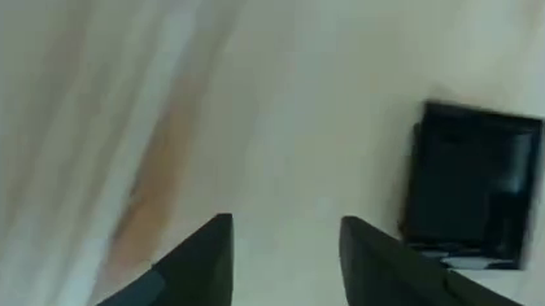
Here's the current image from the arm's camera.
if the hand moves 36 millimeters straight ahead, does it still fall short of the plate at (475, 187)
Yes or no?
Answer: yes
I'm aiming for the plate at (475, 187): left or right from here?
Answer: right
